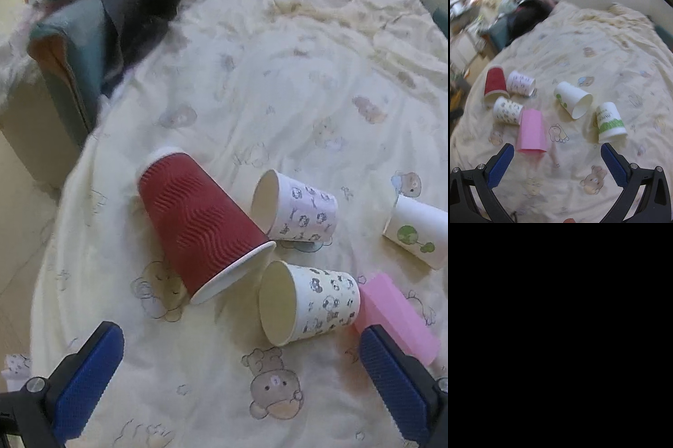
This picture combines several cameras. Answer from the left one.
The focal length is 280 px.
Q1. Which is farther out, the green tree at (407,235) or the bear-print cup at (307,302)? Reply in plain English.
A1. The green tree is the farther one.

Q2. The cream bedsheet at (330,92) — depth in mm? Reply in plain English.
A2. Roughly 430 millimeters.

